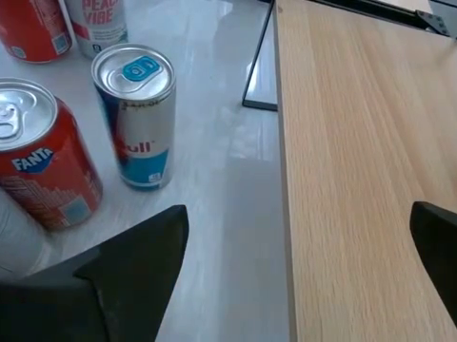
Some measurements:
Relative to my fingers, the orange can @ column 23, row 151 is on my left.
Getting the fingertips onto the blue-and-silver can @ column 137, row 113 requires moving 0.099 m to the left, 0.018 m up and 0.111 m forward.
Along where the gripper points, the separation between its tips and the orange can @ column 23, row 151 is 0.072 m.
